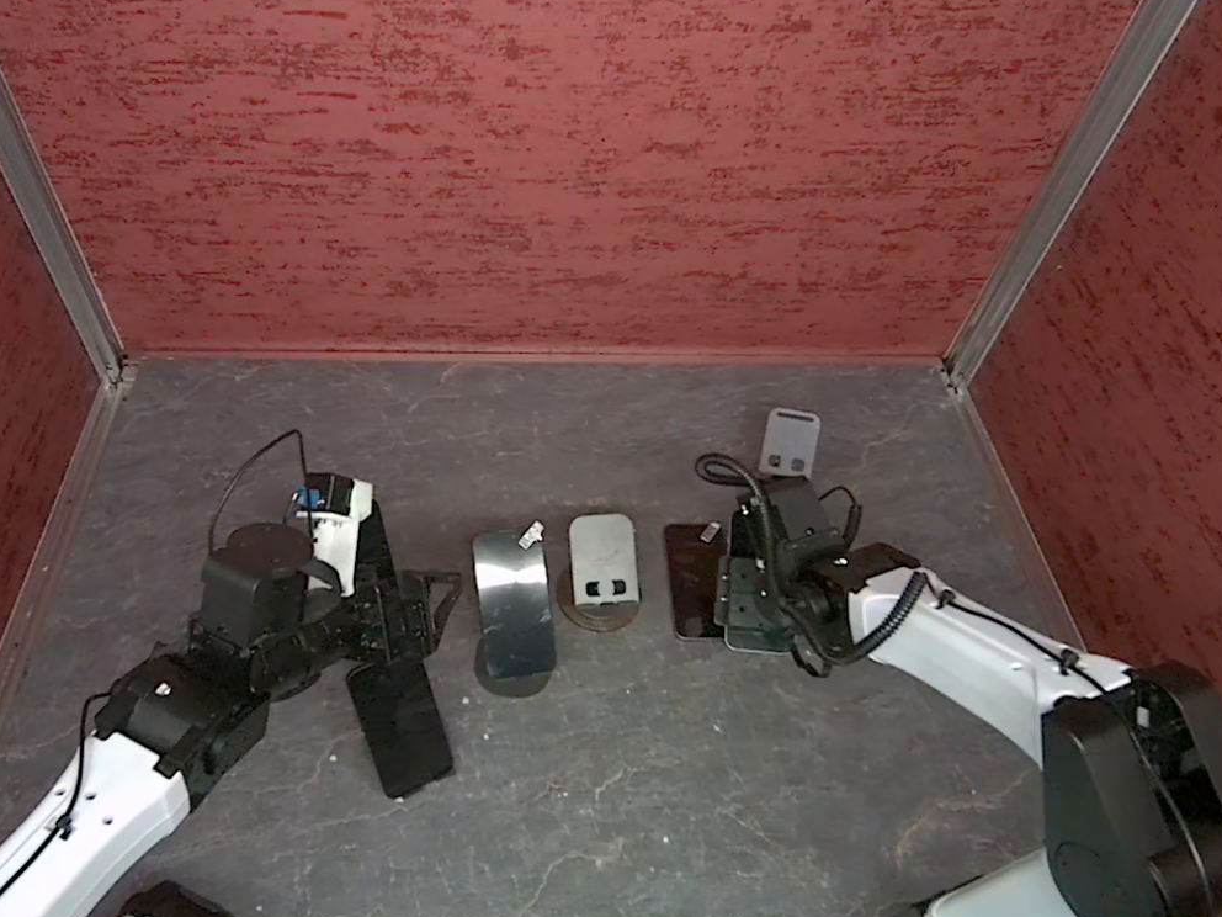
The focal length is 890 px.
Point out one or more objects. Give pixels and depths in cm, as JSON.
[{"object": "purple round base phone stand", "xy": [790, 448], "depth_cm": 103.9}, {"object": "dark round centre stand", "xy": [519, 667], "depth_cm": 88.5}, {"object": "reflective phone on centre stand", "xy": [516, 655], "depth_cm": 88.9}]
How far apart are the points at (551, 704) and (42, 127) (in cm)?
84.8
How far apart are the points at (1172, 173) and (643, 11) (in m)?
0.555
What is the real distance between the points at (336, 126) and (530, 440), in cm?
44.2
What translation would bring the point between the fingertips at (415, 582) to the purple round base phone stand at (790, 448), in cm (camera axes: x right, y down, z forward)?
41.2, -11.5, 26.4
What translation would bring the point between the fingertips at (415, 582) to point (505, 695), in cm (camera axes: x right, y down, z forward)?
7.9, 14.1, 15.2
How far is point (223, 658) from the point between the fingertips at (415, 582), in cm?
22.4
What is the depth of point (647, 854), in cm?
83.4
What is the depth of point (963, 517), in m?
1.082
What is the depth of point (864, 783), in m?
0.879
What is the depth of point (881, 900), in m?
0.811
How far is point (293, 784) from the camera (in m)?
0.873
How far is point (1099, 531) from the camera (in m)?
0.997
